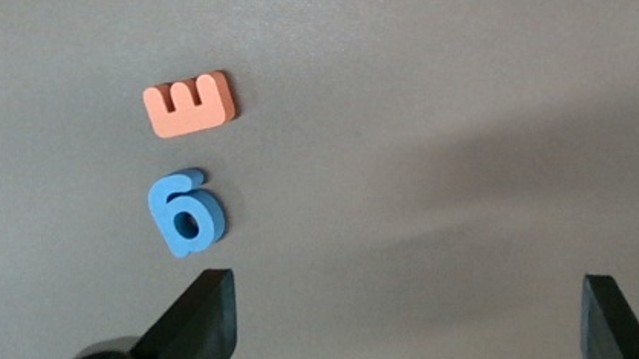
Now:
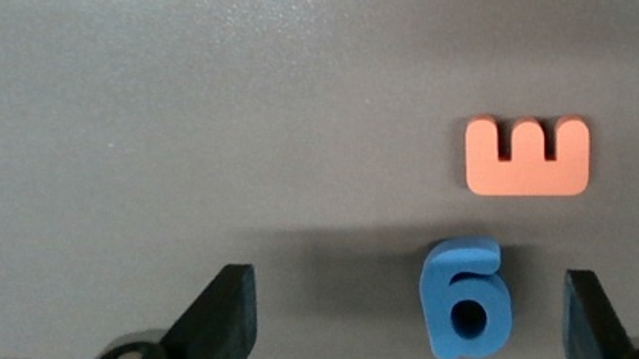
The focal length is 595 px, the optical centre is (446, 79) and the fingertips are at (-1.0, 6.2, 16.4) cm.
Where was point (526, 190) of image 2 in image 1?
[190, 128]
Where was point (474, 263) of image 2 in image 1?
[177, 185]
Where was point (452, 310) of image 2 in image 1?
[174, 220]
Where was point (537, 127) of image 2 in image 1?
[183, 85]
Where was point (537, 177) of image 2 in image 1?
[194, 118]
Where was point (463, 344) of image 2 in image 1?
[188, 243]
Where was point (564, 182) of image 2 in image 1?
[211, 118]
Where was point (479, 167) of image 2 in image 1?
[158, 120]
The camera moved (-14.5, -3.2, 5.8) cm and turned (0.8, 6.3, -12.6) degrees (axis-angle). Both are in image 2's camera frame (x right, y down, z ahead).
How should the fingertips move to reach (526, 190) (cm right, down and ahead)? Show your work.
In image 1: (190, 128)
Lens distortion: small
With the camera's turn undone = (190, 128) rotated by (-0.8, -6.3, 12.6) degrees = (103, 72)
Disparity in x = 103 - 526 = -423 px
Pixels from centre = 103 - 446 = -343 px
Depth = (focal length × move right - pixels from centre × move ahead) / disparity = (595 × (-14.5) - (-343) × 5.8) / (-423) = (-8627.5 - (-1989.4)) / (-423) = -6638.1 / (-423) = 15.7 cm
Right of the camera = (x - centre x) × depth / focal length = (526 - 446) × 15.7 / 595 = 2.1 cm
Down from the camera = (y - centre y) × depth / focal length = (190 - 79) × 15.7 / 595 = 2.9 cm
From the fingertips = (right, down, depth) - fingertips = (2.1, 2.9, 15.7) - (-1.0, 6.2, 16.4) = (3.1, -3.3, -0.7) cm
Would closing now pinch that exact spot? no
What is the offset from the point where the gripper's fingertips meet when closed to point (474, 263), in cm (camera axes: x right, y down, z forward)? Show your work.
In image 1: (177, 185)
Lens distortion: small
With the camera's turn undone = (177, 185) rotated by (-0.8, -6.3, 12.6) degrees = (74, 128)
Disparity in x = 74 - 474 = -400 px
Pixels from centre = 74 - 446 = -372 px
Depth = (focal length × move right - pixels from centre × move ahead) / disparity = (595 × (-14.5) - (-372) × 5.8) / (-400) = (-8627.5 - (-2157.6)) / (-400) = -6469.9 / (-400) = 16.2 cm
Right of the camera = (x - centre x) × depth / focal length = (474 - 446) × 16.2 / 595 = 0.8 cm
Down from the camera = (y - centre y) × depth / focal length = (263 - 79) × 16.2 / 595 = 5.0 cm
From the fingertips = (right, down, depth) - fingertips = (0.8, 5.0, 16.2) - (-1.0, 6.2, 16.4) = (1.8, -1.2, -0.2) cm
Would closing now pinch that exact spot? maybe
